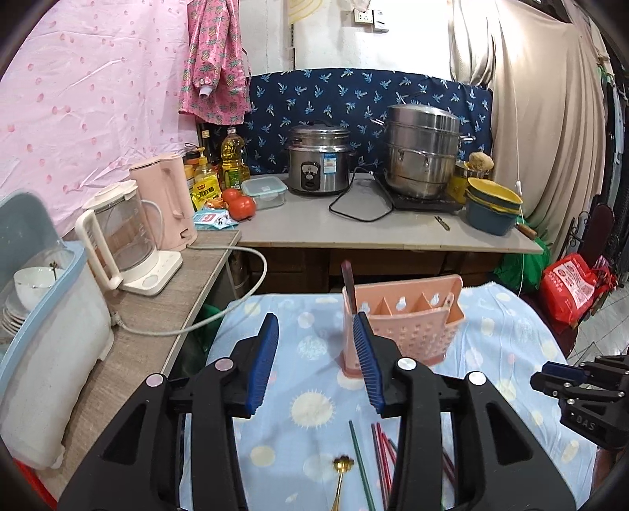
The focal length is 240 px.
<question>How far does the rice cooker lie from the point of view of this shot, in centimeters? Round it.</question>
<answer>80</answer>
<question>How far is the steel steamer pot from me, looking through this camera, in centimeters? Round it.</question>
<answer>67</answer>
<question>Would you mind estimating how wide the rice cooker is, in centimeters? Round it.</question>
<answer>23</answer>
